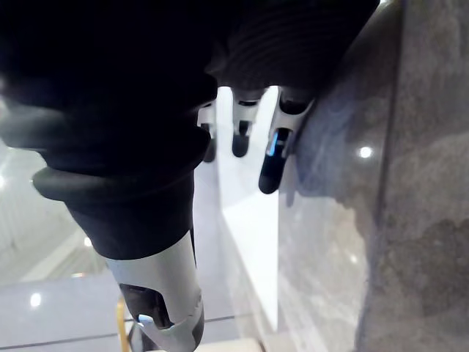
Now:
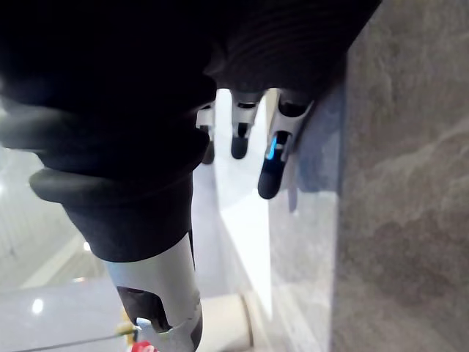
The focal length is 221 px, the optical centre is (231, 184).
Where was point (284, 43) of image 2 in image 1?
on the gripper
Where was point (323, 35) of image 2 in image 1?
on the gripper
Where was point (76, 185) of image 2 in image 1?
on the gripper
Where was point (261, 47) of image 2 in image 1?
on the gripper
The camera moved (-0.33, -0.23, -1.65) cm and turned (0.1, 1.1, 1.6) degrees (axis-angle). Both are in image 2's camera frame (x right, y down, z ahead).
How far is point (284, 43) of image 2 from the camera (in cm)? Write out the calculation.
Match in image 1: it moves with the camera, so can't triangulate
Depth ≈ 6.2 cm
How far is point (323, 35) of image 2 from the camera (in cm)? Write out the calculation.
Match in image 1: it moves with the camera, so can't triangulate
Depth ≈ 6.1 cm
